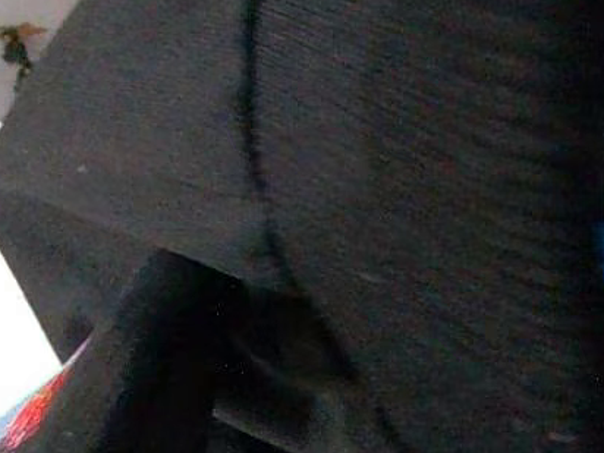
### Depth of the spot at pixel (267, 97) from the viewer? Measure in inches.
2.5 inches

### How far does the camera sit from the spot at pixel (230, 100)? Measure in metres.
0.067 metres

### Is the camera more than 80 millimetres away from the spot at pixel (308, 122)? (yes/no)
no

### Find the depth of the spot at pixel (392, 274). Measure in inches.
2.3 inches

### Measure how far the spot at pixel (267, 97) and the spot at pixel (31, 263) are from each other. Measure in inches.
3.1 inches

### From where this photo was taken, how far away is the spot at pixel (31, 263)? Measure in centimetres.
12.1 centimetres

